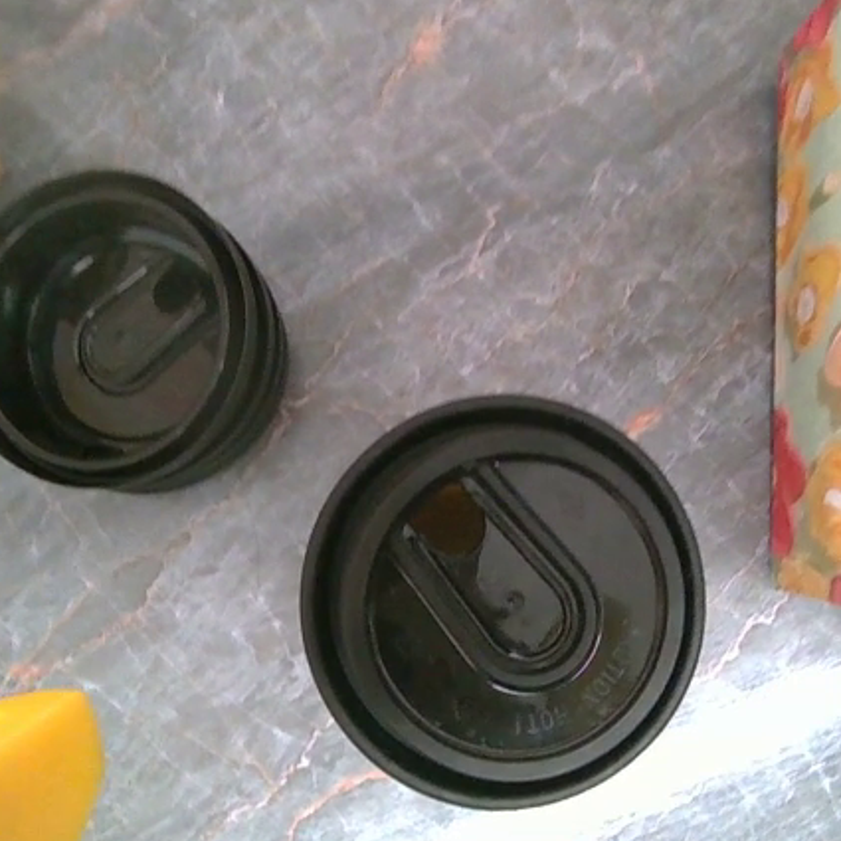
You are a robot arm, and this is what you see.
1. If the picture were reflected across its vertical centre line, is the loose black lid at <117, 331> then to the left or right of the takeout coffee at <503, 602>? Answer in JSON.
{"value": "right"}
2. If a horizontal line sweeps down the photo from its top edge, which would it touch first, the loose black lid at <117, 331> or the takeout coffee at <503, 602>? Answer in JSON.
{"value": "the loose black lid"}
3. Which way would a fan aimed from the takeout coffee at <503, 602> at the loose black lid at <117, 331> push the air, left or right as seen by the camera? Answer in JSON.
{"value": "left"}
